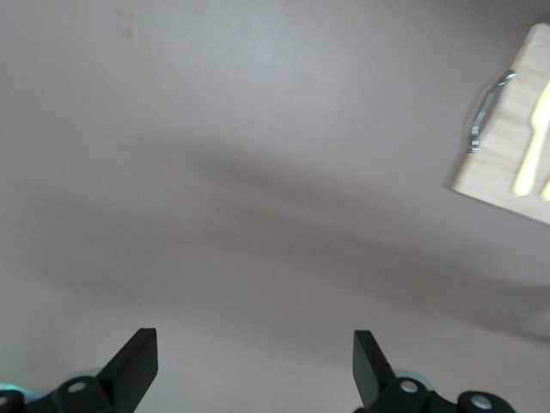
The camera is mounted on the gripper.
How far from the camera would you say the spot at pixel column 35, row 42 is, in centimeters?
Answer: 41.9 centimetres.
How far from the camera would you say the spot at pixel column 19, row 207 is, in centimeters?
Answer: 48.7 centimetres.
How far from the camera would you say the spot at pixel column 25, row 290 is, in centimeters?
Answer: 53.1 centimetres.
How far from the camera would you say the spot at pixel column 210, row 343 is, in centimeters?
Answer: 57.4 centimetres.
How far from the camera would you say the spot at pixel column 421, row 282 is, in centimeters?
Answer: 54.5 centimetres.
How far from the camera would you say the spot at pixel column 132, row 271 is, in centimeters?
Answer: 52.5 centimetres.
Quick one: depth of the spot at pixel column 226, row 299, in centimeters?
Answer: 54.6 centimetres.
